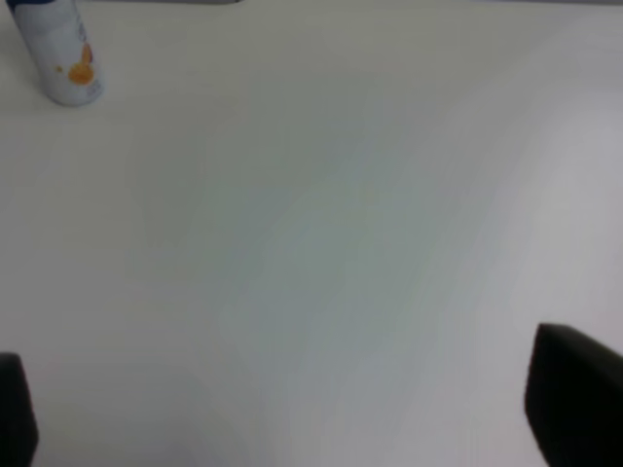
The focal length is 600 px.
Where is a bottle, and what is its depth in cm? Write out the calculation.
Pixel: (61, 53)
Opposite edges: (32, 58), (86, 35)
Apparent size = √((86 - 32)² + (58 - 35)²) = 59 px
Real size ≈ 4.5 cm
Distance = focal length × real size / apparent size = 600 × 4.5 / 59 = 45.8 cm
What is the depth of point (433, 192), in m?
0.463
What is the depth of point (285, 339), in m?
0.397
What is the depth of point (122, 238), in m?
0.444
